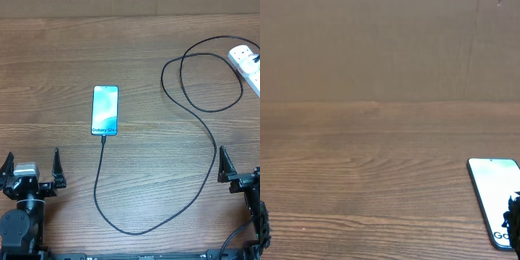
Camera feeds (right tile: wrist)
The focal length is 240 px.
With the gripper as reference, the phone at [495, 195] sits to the right.
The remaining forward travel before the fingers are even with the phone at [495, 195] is 17.3 cm.
